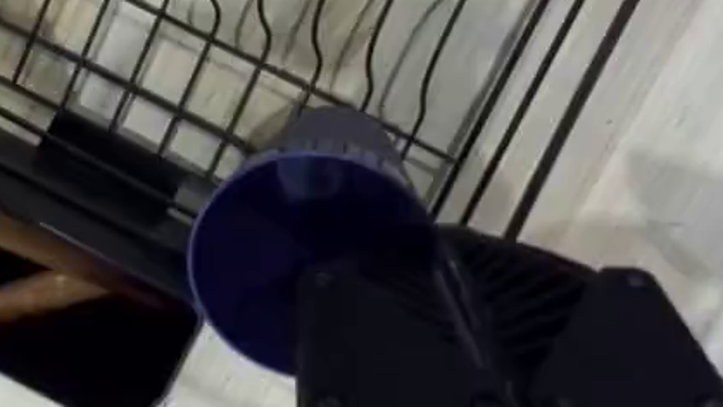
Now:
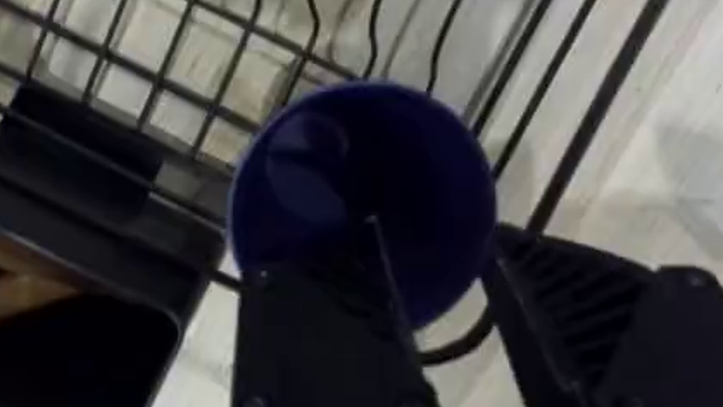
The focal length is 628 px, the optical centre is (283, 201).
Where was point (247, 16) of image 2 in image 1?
[258, 55]
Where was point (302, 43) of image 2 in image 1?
[307, 79]
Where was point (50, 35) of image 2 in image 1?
[83, 70]
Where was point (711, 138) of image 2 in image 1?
[677, 166]
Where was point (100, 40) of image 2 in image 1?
[128, 76]
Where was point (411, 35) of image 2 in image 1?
[403, 73]
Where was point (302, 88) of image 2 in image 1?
[306, 119]
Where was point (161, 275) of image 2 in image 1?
[181, 272]
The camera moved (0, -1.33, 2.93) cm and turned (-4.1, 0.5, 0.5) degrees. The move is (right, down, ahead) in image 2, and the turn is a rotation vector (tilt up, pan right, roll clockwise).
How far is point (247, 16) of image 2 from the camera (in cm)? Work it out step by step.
Match in image 1: (258, 55)
Lens distortion: small
Corrected for the turn = (258, 55) rotated by (4.1, -0.5, -0.5) degrees = (250, 7)
Disparity in y = 7 - 16 = -9 px, too small to triangulate
Estimated depth ≈ 28.6 cm
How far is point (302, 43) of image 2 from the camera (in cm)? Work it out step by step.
Match in image 1: (307, 79)
Lens distortion: small
Corrected for the turn = (307, 79) rotated by (4.1, -0.5, -0.5) degrees = (301, 31)
Disparity in y = 31 - 43 = -12 px
Pixels from centre = 31 - 201 = -170 px
Depth = (focal length · move down - pixels from centre · move ahead) / disparity = (628 · (-1.33) - (-170) · 2.93) / (-12) = (-835.24 - (-498.1)) / (-12) = -337.14 / (-12) = 28.1 cm
